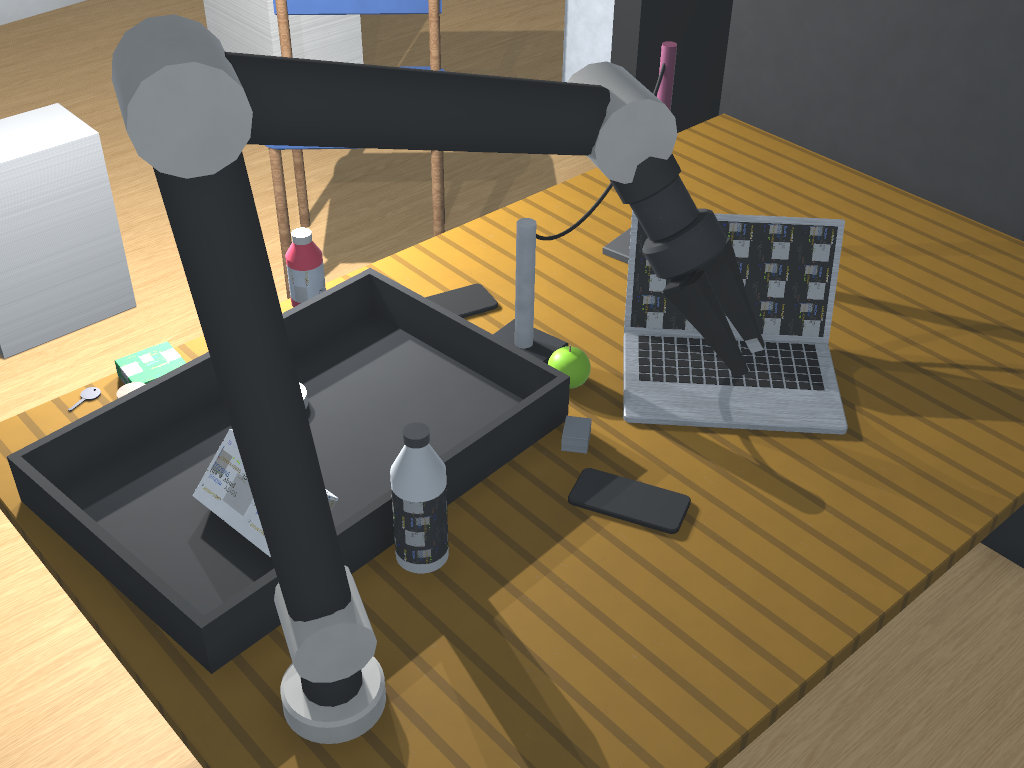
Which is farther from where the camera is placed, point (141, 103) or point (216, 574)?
point (216, 574)

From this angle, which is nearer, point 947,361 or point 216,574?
point 216,574

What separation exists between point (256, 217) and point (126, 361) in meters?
0.886

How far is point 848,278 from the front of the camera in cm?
194.0

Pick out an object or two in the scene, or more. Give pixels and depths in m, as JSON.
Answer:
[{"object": "key", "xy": [87, 396], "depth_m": 1.666}, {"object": "bottle", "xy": [304, 267], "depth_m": 1.797}]

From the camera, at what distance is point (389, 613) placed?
1361 mm

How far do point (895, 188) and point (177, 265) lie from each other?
74.03 inches

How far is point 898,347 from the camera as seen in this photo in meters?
1.788

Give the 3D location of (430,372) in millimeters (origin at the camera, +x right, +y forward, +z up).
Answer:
(-118, 1720, 17)

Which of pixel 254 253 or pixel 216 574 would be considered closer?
pixel 254 253

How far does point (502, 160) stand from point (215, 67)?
294.3 centimetres

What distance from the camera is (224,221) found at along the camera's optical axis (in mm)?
854

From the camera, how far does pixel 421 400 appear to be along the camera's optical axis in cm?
166.8

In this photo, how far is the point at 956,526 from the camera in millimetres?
1485

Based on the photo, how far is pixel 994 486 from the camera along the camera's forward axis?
60.80 inches

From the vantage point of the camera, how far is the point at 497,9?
15.411 ft

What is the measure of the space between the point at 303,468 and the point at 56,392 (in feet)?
6.290

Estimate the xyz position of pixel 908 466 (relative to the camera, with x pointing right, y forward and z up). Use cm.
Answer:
(52.7, 157.3, -11.0)
